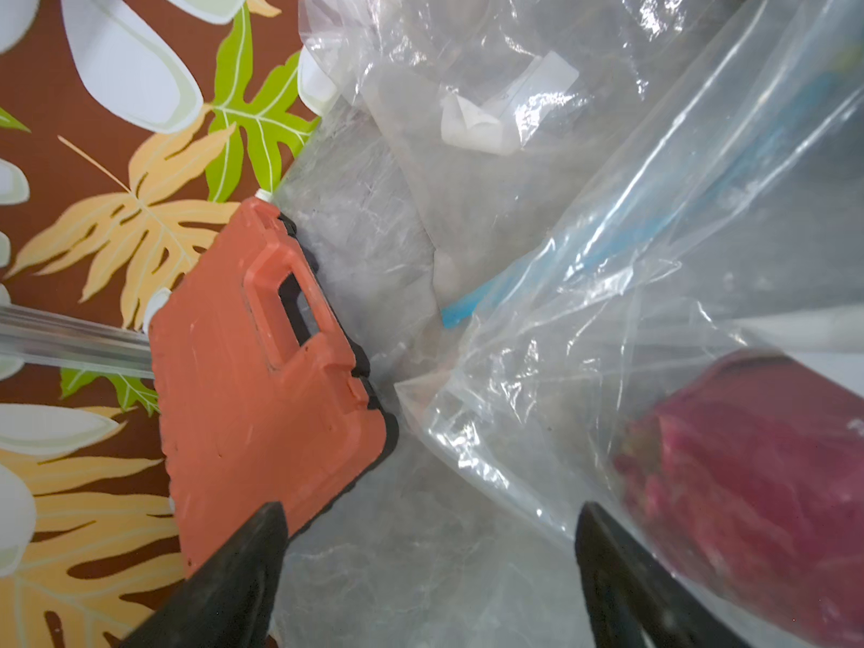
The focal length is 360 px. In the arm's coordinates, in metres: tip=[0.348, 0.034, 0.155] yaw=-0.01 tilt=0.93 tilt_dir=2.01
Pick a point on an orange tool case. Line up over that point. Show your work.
Orange tool case: pixel (272, 424)
Going straight down, the gripper lands at: (552, 486)
Gap right in the image: about -0.176 m
Gap up in the image: about 0.038 m
Image right, in the arm's axes = (cos(yaw), sin(yaw)) = (cos(-0.01), sin(-0.01)) = (1.000, -0.010)
Image up, in the arm's axes = (-sin(yaw), cos(yaw)) = (0.010, 1.000)
Move = gap right * image right + gap up * image up = -0.176 * (1.000, -0.010) + 0.038 * (0.010, 1.000) = (-0.176, 0.040) m
Goal = tip + move = (0.348, 0.034) + (-0.176, 0.040) = (0.172, 0.074) m
Length of the move = sqrt((-0.176)^2 + 0.040^2) = 0.180 m
Lined up already (within 0.02 m)? 0.180 >= 0.02, so no
